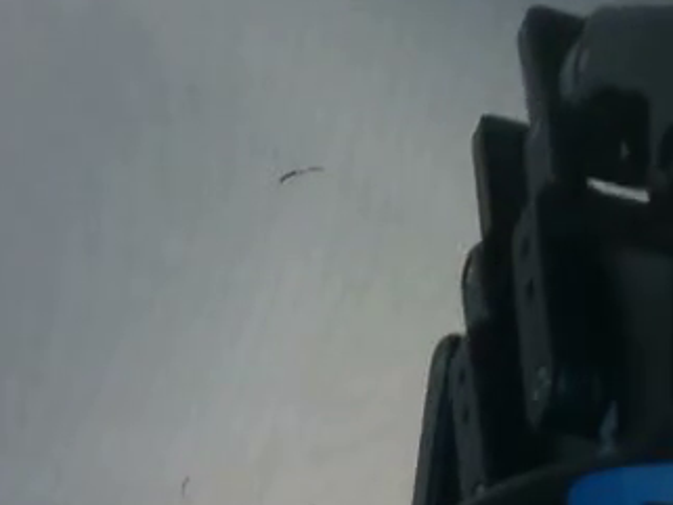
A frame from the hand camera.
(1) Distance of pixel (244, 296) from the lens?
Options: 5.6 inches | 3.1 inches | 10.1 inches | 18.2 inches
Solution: 18.2 inches
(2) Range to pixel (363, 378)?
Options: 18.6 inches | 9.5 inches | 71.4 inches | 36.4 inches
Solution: 18.6 inches
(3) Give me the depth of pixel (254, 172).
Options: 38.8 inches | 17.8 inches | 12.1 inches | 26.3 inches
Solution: 17.8 inches
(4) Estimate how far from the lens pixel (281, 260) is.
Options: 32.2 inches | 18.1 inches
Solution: 18.1 inches
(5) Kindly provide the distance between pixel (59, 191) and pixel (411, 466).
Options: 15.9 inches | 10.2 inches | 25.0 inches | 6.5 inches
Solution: 6.5 inches
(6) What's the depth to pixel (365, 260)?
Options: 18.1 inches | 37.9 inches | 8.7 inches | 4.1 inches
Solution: 18.1 inches
